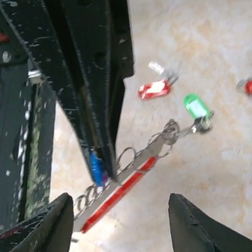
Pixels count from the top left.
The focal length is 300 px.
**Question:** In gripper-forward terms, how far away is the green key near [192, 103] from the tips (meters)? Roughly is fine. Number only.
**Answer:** 0.25

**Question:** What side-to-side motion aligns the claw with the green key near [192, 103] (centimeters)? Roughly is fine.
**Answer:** right: 9

